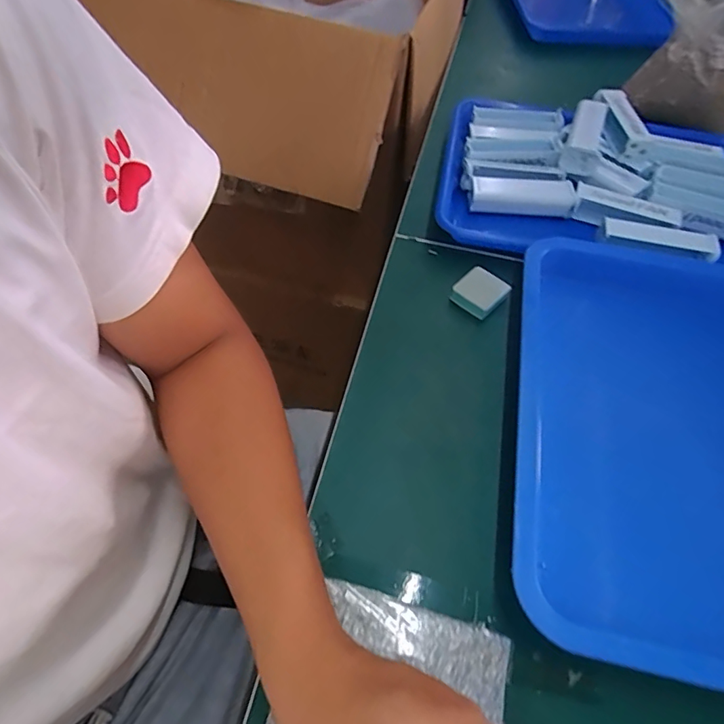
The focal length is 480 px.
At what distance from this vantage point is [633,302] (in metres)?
0.447

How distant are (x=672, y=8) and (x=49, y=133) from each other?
91.4 cm

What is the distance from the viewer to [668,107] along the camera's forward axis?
613 millimetres

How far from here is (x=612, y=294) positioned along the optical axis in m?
0.450

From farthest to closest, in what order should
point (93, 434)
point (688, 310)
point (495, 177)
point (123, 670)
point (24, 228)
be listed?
point (495, 177)
point (688, 310)
point (123, 670)
point (93, 434)
point (24, 228)

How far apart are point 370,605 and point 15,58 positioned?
1.012 ft

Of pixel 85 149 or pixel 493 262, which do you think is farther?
pixel 493 262

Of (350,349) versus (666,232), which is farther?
(350,349)

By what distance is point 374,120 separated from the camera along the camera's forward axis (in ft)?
1.675

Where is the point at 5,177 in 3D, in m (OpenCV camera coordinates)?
(-0.131, -0.068, 0.177)

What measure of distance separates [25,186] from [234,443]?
16.3 centimetres

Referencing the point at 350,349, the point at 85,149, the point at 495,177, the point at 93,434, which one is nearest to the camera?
the point at 85,149

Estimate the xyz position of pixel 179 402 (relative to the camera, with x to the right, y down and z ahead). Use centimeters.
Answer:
(-11.5, 2.5, 30.3)

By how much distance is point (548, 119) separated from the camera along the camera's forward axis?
0.561 metres

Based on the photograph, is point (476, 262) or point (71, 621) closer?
point (71, 621)

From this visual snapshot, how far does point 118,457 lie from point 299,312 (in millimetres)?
617

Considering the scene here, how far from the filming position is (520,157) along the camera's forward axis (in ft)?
1.710

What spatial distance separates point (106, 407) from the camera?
0.255 metres

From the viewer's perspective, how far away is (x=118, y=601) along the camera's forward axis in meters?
0.301

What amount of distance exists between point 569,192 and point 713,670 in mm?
409

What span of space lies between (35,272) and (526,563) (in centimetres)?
28.9

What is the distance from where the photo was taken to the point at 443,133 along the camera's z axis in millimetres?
560

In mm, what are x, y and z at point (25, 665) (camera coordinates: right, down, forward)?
(-177, 159, 252)
